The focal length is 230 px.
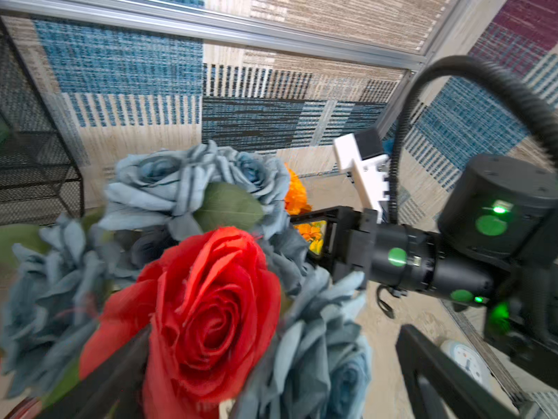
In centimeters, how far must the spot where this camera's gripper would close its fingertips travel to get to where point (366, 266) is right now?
11.5

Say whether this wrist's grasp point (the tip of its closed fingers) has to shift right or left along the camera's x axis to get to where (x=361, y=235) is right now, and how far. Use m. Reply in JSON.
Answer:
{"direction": "right", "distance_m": 0.065}

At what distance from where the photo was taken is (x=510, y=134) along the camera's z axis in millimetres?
486

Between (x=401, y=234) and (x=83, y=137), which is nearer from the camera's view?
(x=401, y=234)

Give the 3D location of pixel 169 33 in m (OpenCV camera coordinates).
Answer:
(-0.172, -0.260, 0.370)

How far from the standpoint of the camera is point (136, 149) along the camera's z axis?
488 millimetres

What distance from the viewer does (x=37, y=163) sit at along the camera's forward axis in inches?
16.23

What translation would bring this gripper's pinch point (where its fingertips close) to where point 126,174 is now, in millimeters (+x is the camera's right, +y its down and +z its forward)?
(-105, -70, 62)

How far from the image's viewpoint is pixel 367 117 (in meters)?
0.720

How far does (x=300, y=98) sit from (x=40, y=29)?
0.447 meters

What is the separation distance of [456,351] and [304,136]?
0.622 metres

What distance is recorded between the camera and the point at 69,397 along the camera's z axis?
57 mm

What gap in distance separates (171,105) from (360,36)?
16.81 inches

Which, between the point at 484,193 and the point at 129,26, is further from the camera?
the point at 129,26

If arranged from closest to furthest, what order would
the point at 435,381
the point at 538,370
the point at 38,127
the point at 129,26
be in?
the point at 435,381 → the point at 538,370 → the point at 129,26 → the point at 38,127

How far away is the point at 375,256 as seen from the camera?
0.201m

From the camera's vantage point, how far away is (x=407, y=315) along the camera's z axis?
583mm

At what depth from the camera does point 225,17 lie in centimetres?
36.9

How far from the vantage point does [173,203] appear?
152mm

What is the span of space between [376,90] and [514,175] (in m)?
0.591

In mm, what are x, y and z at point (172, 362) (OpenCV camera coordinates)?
(-34, 46, 78)

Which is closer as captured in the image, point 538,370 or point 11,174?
point 538,370

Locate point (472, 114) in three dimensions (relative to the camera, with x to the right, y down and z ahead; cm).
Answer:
(46.7, -21.6, 53.9)

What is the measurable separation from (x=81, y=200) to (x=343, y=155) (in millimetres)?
484

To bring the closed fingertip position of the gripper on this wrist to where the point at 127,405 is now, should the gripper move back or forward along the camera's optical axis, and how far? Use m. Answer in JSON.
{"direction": "back", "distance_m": 0.030}

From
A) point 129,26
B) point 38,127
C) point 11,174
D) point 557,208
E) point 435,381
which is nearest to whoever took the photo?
point 435,381

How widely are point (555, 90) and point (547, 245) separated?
1.619 feet
